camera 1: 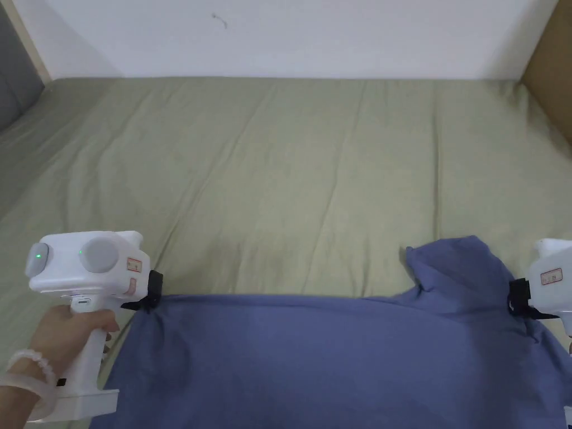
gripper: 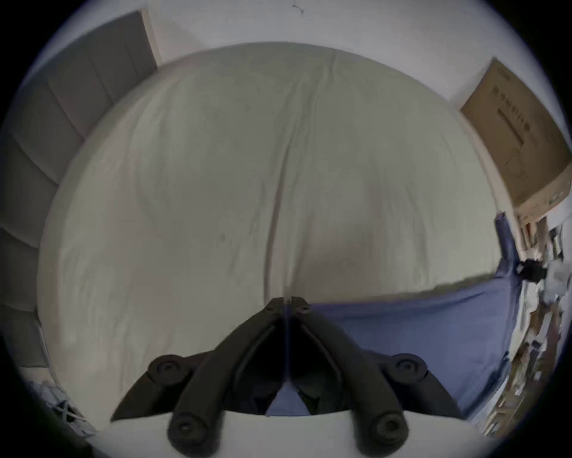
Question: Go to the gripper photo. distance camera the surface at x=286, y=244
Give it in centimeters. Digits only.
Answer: 12.8

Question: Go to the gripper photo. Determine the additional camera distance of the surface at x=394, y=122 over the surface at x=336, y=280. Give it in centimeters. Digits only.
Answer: 8.2

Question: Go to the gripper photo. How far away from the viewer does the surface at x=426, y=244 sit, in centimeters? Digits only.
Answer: 13.8

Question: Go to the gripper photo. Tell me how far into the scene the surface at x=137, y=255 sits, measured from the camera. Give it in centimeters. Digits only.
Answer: 11.5

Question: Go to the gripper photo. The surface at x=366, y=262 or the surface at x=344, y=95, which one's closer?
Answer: surface at x=366, y=262

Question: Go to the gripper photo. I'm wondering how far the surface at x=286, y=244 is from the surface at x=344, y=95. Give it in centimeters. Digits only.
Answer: 27.0

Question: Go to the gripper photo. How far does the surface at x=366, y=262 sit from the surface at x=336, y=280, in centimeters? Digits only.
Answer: 3.0

